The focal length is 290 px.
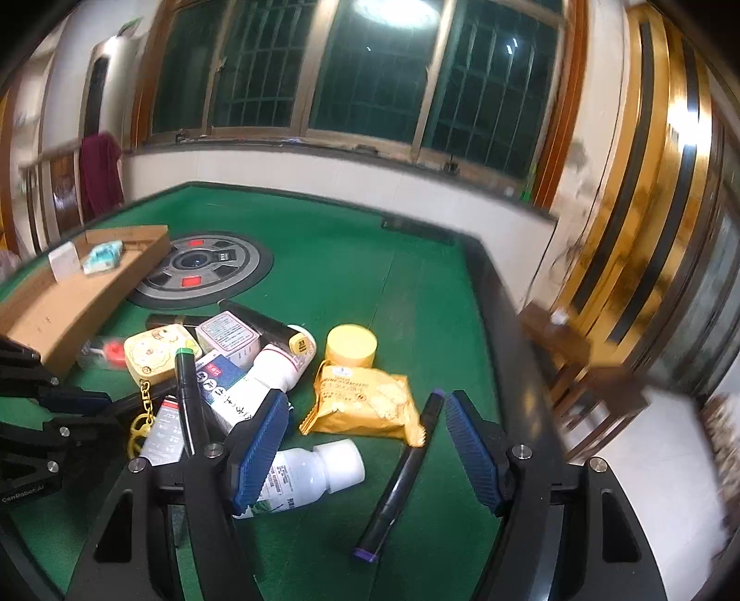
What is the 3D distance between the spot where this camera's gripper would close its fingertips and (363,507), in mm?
84

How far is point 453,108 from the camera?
1.107 m

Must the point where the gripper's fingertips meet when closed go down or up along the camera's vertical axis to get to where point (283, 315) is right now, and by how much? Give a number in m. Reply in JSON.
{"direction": "up", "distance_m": 0.039}

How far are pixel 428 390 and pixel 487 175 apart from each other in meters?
1.325

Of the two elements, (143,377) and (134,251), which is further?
(134,251)

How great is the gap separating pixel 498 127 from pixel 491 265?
116.0cm

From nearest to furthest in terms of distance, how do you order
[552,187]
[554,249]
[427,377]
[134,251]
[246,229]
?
[427,377] < [134,251] < [246,229] < [552,187] < [554,249]

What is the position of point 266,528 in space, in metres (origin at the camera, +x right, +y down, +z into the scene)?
(-0.057, 0.122, 0.124)

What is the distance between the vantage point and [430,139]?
1185mm

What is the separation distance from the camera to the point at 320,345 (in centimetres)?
26.0

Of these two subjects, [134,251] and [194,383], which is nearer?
[194,383]

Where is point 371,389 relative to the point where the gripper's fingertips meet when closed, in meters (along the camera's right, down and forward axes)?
(0.004, 0.014, 0.067)

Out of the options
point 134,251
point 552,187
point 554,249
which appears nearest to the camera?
point 134,251

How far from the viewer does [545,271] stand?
127.7 centimetres

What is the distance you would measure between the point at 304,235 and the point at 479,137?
1.278m

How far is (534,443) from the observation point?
19.6cm

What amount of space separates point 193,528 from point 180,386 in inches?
4.95

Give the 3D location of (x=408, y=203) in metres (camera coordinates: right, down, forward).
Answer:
(0.202, -0.537, 1.241)

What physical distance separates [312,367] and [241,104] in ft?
5.846

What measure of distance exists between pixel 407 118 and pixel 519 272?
3.182ft

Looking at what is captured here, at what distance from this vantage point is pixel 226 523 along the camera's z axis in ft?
0.149

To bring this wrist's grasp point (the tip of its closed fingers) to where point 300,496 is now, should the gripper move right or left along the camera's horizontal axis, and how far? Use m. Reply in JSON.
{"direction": "left", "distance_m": 0.034}

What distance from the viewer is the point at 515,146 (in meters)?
1.143

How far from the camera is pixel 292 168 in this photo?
123.0 centimetres

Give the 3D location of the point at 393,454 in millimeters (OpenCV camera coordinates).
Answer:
(20, 97, 184)

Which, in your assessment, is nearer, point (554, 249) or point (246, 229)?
point (246, 229)

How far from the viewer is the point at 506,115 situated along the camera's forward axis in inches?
42.01
